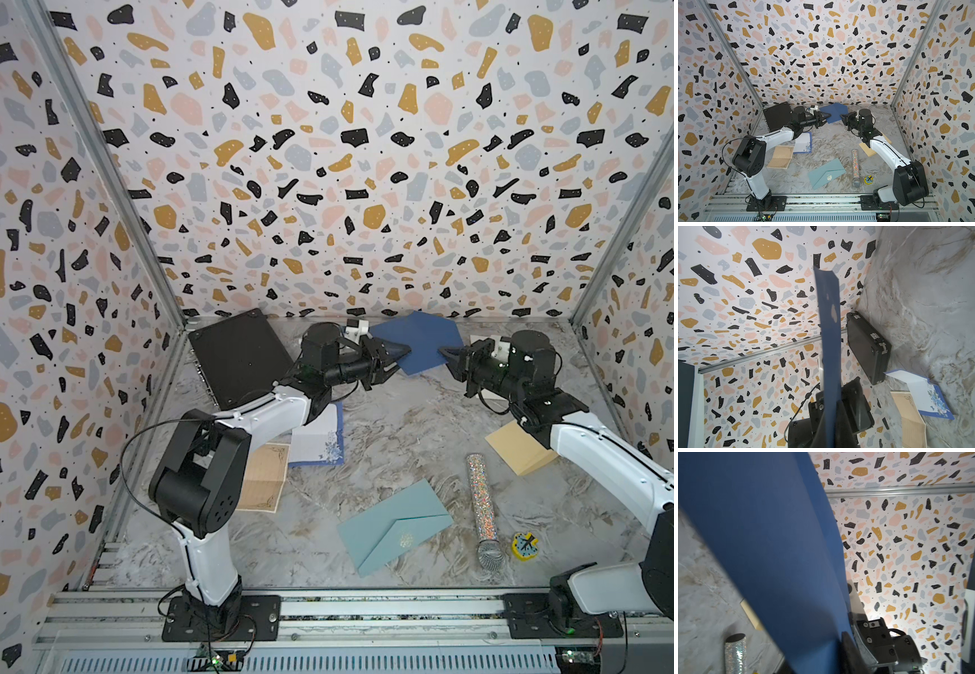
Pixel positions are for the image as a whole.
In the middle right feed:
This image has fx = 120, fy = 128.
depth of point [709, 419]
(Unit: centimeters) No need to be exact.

73

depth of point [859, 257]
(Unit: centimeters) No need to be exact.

43

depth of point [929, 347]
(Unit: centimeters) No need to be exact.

28

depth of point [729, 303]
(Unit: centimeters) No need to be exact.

46

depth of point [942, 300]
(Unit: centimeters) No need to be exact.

23

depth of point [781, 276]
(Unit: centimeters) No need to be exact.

42

